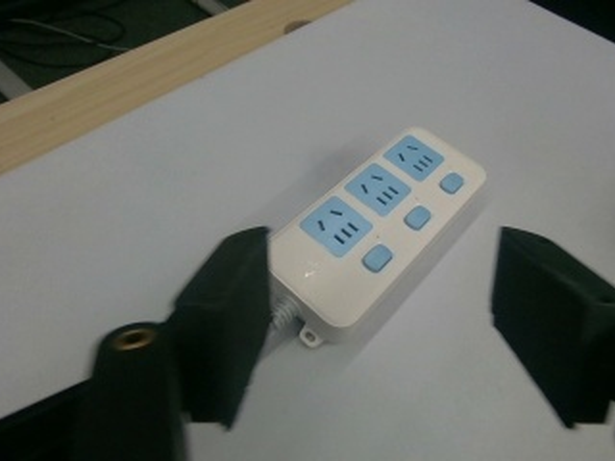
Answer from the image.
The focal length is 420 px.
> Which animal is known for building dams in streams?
The beaver
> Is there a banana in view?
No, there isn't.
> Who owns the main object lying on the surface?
The photo can't tell me that.
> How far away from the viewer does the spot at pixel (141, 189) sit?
The spot at pixel (141, 189) is at a depth of 30.2 cm.
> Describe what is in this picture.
A white power strip with blue sockets and blue buttons lies on a pale surface, with dark gripper fingers at the edges of the view.
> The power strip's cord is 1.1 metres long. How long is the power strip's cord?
1.1 metres
